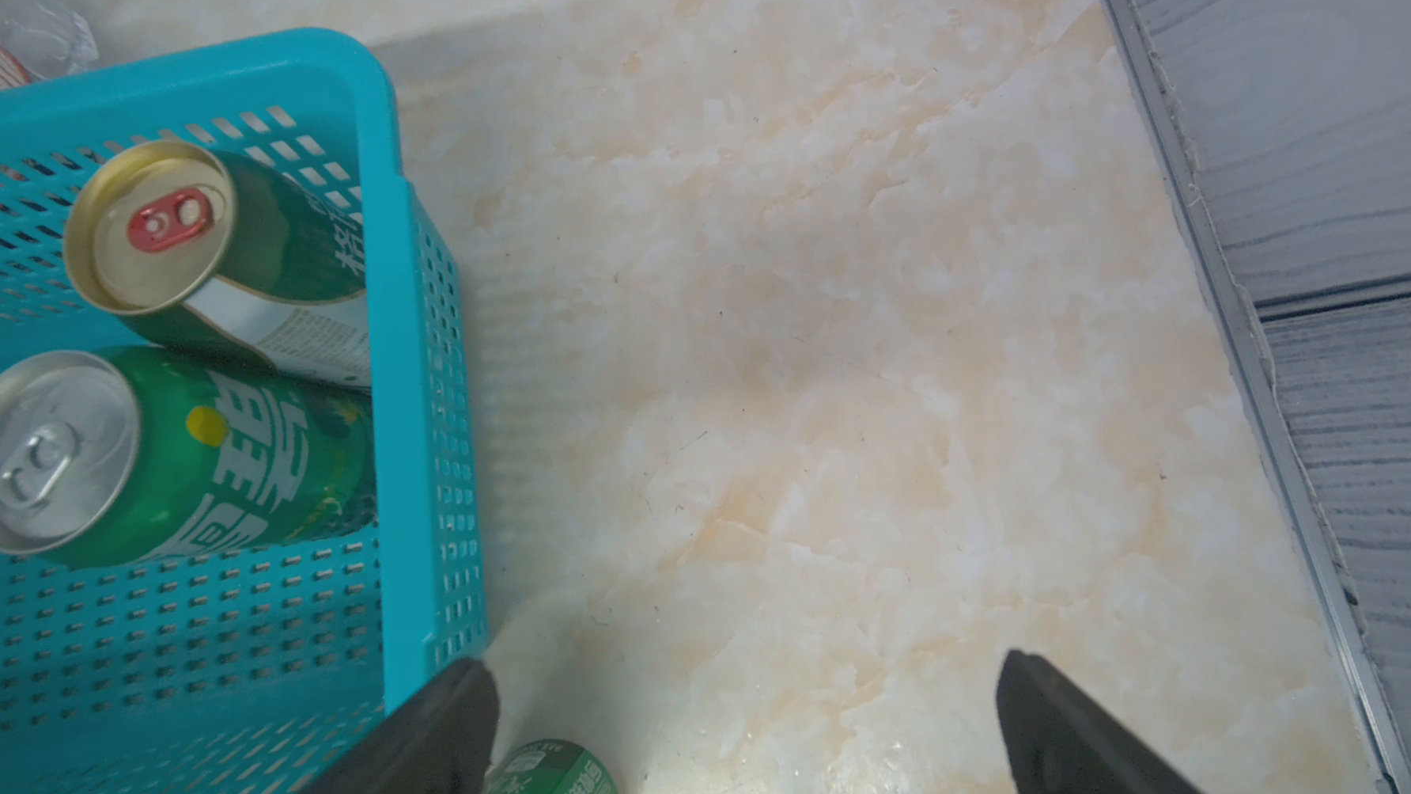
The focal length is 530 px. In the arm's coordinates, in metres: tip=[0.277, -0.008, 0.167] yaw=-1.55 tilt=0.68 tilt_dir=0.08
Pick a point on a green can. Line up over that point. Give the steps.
Green can: pixel (160, 456)
Spot straight below the gripper: (767, 554)
Error right in the image ≈ -0.173 m
Error up in the image ≈ 0.035 m
Image right, in the arm's axes = (cos(yaw), sin(yaw)) = (cos(-1.55), sin(-1.55)) = (0.021, -1.000)
Image up, in the arm's axes = (-sin(yaw), cos(yaw)) = (1.000, 0.021)
Move = error right × image right + error up × image up = -0.173 × (0.021, -1.000) + 0.035 × (1.000, 0.021) = (0.031, 0.174) m
Target = tip + move = (0.277, -0.008) + (0.031, 0.174) = (0.308, 0.166) m
Distance to move = √(0.031² + 0.174²) = 0.177 m
Lined up before the move (within 0.02 m)? 0.177 ≥ 0.02, so no
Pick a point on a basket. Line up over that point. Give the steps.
Basket: pixel (198, 677)
Spot straight below the gripper: (767, 554)
Error right in the image ≈ -0.264 m
Error up in the image ≈ -0.055 m
Image right, in the arm's axes = (cos(yaw), sin(yaw)) = (cos(-1.55), sin(-1.55)) = (0.021, -1.000)
Image up, in the arm's axes = (-sin(yaw), cos(yaw)) = (1.000, 0.021)
Move = error right × image right + error up × image up = -0.264 × (0.021, -1.000) + (-0.055) × (1.000, 0.021) = (-0.061, 0.263) m
Target = tip + move = (0.277, -0.008) + (-0.061, 0.263) = (0.216, 0.255) m
Distance to move = √((-0.061)² + 0.263²) = 0.270 m
Lined up before the move (within 0.02 m)? 0.270 ≥ 0.02, so no
